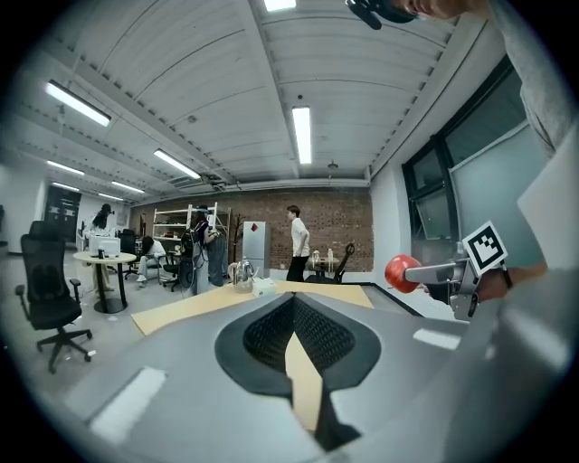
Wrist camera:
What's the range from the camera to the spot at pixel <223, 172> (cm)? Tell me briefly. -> Approximately 317 centimetres.
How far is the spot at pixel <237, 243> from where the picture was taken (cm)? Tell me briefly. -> 347 centimetres.
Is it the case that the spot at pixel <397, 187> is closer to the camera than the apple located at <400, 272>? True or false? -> False.
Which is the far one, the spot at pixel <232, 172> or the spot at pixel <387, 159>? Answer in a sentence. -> The spot at pixel <232, 172> is the more distant one.
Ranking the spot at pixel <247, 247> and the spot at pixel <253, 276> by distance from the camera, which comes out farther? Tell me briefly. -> Looks like the spot at pixel <247, 247>.
